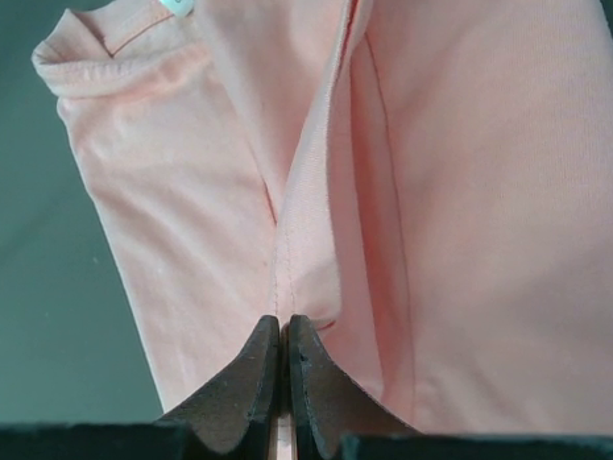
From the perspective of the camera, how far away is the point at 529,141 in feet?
0.52

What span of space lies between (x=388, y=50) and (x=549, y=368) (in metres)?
0.12

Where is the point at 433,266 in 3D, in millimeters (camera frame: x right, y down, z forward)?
(42, 13, 174)

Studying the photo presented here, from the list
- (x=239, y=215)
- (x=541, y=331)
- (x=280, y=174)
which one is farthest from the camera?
(x=239, y=215)

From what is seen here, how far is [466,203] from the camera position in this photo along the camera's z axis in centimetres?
16.8

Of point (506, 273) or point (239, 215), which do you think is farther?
point (239, 215)

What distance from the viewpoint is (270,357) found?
10.7 centimetres

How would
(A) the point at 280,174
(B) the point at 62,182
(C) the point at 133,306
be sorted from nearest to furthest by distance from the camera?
1. (A) the point at 280,174
2. (C) the point at 133,306
3. (B) the point at 62,182

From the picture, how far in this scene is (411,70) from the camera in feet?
0.58

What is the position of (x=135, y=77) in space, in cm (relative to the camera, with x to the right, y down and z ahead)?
(-7.7, -6.8, 23.4)

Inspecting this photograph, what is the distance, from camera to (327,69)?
0.597 ft

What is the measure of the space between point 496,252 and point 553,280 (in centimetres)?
1.8

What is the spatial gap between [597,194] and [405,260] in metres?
0.06

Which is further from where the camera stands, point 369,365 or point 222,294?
point 222,294

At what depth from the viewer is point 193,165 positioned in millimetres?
224

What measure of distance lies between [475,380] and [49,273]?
0.755ft

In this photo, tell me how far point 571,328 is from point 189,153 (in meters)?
0.16

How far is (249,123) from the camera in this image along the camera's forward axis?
0.642 feet

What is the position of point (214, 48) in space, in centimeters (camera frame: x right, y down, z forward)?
(-3.5, -6.9, 19.8)

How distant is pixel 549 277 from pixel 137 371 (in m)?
0.19

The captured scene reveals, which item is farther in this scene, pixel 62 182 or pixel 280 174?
pixel 62 182

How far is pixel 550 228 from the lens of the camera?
0.15 meters

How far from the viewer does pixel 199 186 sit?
8.77 inches
